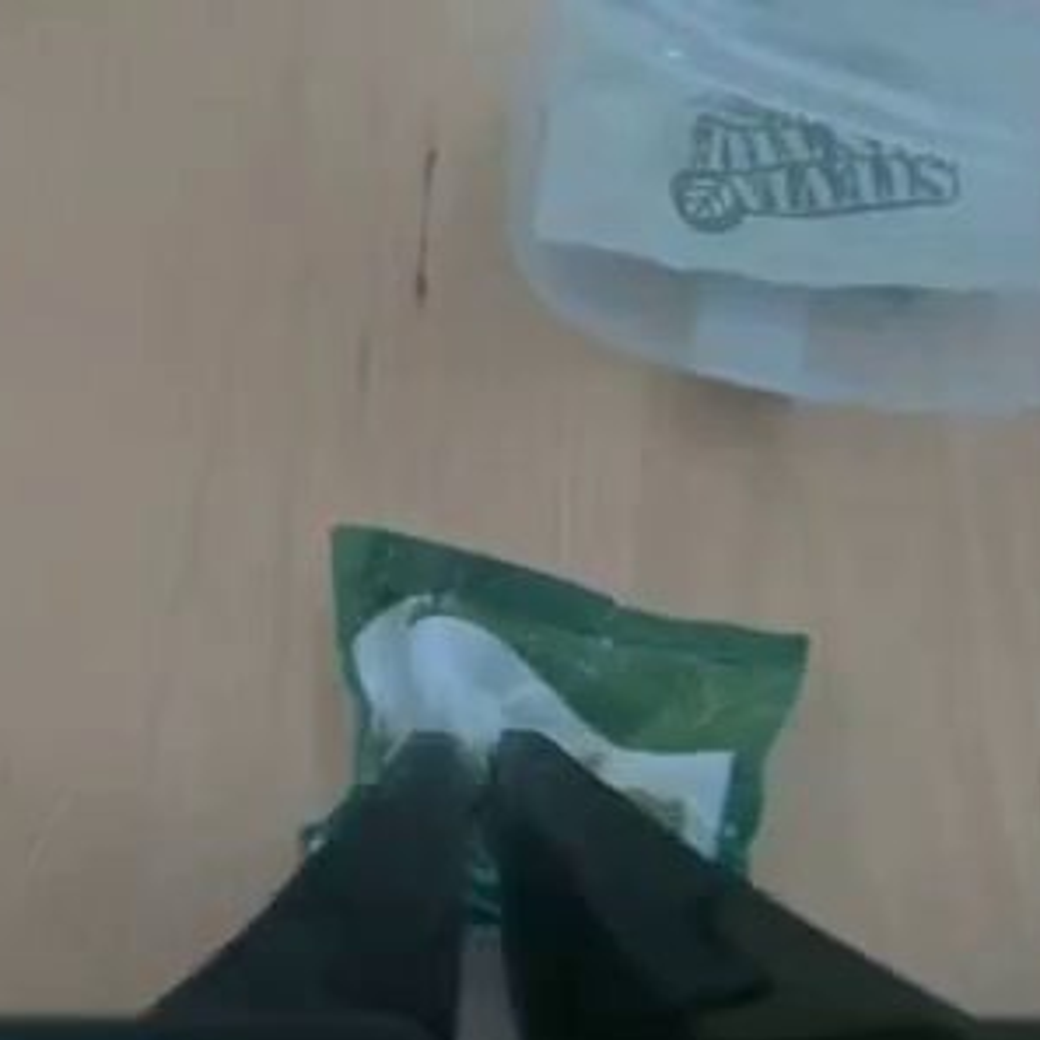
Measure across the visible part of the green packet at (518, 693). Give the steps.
Actual size ≈ 4.4 cm
Edges: (338, 648), (766, 755)
Apparent size = √((766 - 338)² + (755 - 648)²) = 441 px
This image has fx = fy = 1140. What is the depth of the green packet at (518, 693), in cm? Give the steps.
Depth = focal length · actual size / apparent size = 1140 · 4.4 / 441 = 11.4 cm
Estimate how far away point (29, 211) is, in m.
0.13
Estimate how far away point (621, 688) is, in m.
0.11
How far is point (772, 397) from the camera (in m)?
0.12
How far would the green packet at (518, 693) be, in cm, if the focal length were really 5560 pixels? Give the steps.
Depth = focal length · actual size / apparent size = 5560 · 4.4 / 441 = 55.5 cm
